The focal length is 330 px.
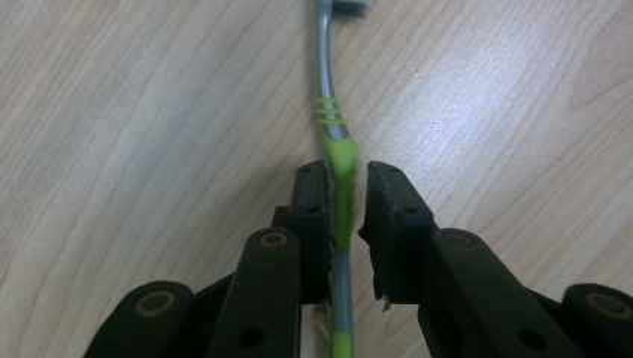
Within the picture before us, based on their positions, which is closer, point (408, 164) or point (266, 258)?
point (266, 258)

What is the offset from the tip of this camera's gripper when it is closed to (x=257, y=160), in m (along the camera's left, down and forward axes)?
(0.031, -0.014, 0.004)

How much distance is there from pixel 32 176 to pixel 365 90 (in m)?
0.124

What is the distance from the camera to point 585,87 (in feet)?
0.379

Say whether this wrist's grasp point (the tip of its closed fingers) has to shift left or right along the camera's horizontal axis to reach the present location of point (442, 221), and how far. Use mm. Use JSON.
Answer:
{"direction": "right", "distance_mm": 38}

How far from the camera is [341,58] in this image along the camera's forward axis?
0.113 meters

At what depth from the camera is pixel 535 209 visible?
0.121 meters

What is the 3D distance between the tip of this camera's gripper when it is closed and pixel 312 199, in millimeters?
35

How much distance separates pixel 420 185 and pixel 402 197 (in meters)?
0.044

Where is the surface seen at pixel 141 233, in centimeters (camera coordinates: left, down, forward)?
(6.5, 2.0, 12.0)

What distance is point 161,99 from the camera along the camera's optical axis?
0.113 meters

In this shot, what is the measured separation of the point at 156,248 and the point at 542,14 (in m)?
0.162

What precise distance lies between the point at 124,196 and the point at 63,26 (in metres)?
0.061

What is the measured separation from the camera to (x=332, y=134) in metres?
0.100

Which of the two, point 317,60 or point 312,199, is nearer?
point 312,199

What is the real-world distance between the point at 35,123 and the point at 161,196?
0.050 m

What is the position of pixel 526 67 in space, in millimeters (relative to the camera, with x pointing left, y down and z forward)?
(-75, -40, 114)

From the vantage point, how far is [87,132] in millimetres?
114

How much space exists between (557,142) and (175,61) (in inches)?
5.51

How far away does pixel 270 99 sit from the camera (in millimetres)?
114

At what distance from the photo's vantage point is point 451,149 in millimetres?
118

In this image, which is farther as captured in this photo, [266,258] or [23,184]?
[23,184]

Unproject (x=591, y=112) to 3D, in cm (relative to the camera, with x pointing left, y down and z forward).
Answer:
(-10.0, -2.4, 11.7)

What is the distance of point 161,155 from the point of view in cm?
11.6

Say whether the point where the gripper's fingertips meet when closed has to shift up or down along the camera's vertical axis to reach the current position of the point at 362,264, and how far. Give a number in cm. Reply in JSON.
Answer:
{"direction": "down", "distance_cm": 2.4}
